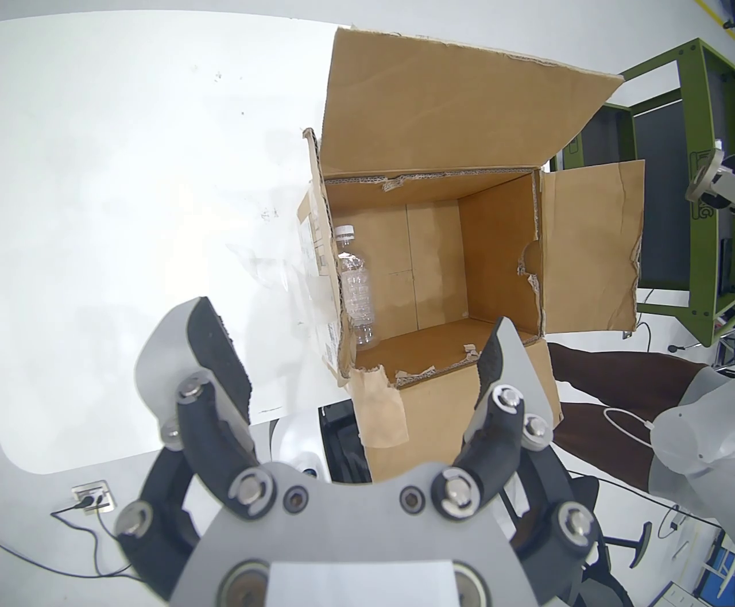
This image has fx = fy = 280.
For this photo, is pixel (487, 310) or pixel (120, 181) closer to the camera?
pixel (120, 181)

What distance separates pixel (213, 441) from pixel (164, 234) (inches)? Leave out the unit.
15.2

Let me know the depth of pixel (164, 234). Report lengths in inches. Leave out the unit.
14.1

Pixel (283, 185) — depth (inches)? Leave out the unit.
15.8

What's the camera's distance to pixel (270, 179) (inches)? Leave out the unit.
15.5

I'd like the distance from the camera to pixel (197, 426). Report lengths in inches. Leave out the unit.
2.8

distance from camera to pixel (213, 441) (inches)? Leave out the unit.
2.7

